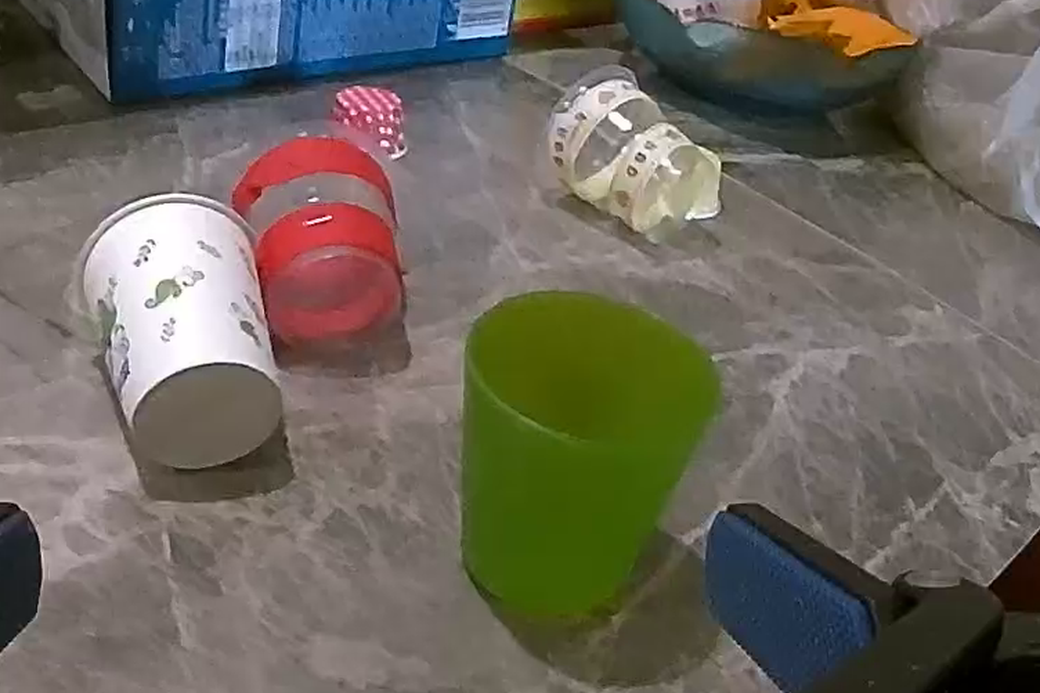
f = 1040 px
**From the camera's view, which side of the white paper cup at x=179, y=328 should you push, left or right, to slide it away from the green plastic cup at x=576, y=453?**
right

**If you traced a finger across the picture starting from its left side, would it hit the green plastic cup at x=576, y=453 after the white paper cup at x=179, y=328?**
yes

